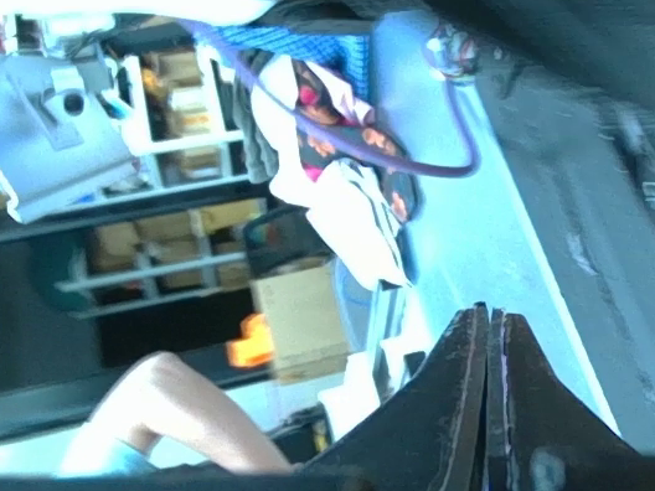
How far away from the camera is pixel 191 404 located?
1058 millimetres

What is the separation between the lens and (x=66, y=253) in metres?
5.488

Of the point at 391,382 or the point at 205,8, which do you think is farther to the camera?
the point at 391,382

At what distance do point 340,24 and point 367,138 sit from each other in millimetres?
371

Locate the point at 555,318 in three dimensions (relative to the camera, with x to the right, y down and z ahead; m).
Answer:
(0.145, 0.046, 0.491)

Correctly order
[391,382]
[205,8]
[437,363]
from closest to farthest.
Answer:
[437,363]
[205,8]
[391,382]

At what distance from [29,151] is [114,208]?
3.780 meters

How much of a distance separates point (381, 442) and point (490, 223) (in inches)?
20.09

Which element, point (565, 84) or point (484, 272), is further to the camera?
point (484, 272)

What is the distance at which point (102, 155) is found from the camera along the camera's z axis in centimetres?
117.5

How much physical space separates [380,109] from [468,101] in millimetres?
307

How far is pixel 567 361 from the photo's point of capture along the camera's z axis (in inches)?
19.00

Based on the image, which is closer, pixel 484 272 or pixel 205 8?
pixel 205 8

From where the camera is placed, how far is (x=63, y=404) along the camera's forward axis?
15.759 feet

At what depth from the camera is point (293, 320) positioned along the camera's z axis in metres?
4.207

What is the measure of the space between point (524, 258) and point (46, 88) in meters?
0.740

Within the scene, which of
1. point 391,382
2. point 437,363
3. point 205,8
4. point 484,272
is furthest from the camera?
point 391,382

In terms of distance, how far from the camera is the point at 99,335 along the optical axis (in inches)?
216.78

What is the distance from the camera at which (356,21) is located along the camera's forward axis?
500mm

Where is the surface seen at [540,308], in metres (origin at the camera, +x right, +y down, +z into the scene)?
(0.141, 0.041, 0.513)

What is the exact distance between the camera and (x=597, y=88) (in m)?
0.127

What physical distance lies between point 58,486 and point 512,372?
7.7cm

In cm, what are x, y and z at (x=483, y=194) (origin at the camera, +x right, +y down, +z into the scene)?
(11.6, -3.8, 58.2)
